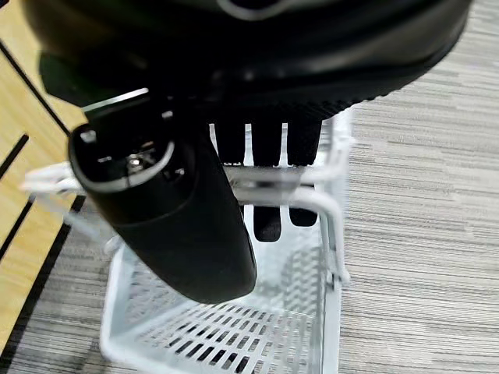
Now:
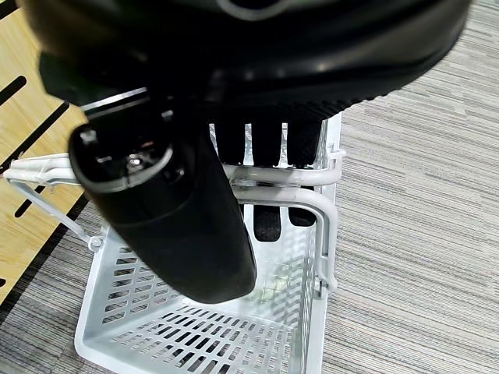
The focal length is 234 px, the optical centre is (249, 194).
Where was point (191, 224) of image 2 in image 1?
on the gripper
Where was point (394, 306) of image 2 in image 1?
[381, 268]
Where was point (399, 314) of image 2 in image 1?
[387, 274]
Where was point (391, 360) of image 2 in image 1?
[389, 318]
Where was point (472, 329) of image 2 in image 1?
[453, 274]
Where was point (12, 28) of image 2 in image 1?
out of view
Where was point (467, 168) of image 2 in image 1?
[419, 133]
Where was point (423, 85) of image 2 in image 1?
hidden
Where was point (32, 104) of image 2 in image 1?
out of view
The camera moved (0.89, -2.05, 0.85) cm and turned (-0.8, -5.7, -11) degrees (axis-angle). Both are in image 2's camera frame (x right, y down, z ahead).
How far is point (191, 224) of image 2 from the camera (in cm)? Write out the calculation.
In image 1: it moves with the camera, so can't triangulate
Estimated depth ~ 6.8 cm
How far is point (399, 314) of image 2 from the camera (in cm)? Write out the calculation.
In image 1: (387, 274)
Lens distortion: small
With the camera's turn undone = (387, 274) rotated by (0.8, 5.7, 11) degrees = (400, 304)
Shift in y = 304 - 314 = -10 px
Pixels from centre = 304 - 194 = 110 px
Depth = (focal length * move down - pixels from centre * move ahead) / shift = (234 * (-2.05) - 110 * 0.85) / (-10) = (-479.7 - 93.5) / (-10) = -573.2 / (-10) = 57.3 cm
